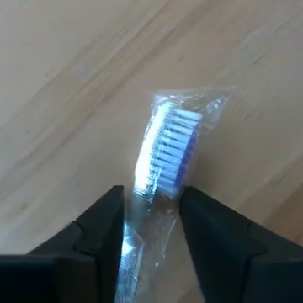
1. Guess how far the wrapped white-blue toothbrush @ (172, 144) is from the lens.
87 mm
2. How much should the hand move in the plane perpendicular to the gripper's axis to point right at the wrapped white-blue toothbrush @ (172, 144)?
4 mm to the right and 28 mm up
